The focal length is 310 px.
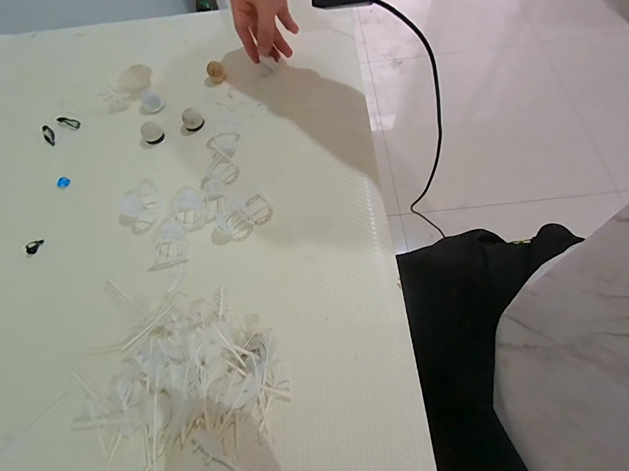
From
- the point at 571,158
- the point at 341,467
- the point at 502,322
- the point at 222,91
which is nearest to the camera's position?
the point at 341,467

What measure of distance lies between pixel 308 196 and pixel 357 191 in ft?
0.201

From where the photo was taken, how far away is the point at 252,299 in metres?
0.349

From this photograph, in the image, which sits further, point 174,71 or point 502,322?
point 174,71

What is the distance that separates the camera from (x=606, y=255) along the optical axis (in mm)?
222

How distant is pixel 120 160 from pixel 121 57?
19.9 cm

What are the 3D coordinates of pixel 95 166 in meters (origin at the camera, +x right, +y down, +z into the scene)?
(-0.294, -0.093, 0.423)

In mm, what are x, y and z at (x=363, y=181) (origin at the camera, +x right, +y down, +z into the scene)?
(62, -67, 393)

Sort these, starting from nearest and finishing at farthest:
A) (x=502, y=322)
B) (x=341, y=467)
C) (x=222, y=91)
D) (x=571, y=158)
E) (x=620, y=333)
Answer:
(x=620, y=333) < (x=341, y=467) < (x=502, y=322) < (x=222, y=91) < (x=571, y=158)

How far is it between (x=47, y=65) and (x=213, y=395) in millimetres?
551

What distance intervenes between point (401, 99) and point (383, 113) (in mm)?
131

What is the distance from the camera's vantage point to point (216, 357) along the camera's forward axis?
0.310 metres

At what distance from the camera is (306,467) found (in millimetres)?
286

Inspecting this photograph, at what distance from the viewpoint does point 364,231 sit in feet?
1.204

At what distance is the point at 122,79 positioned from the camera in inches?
18.06

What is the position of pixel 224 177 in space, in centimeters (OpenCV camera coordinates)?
(-11.5, -7.4, 40.3)

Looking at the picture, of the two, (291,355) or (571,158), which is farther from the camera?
(571,158)

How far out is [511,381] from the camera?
0.318m

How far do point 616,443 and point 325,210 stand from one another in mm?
322

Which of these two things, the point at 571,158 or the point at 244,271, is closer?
the point at 244,271

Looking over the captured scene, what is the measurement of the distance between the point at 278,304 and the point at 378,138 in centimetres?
104.4

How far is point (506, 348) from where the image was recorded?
330mm

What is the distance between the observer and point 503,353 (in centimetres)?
33.1
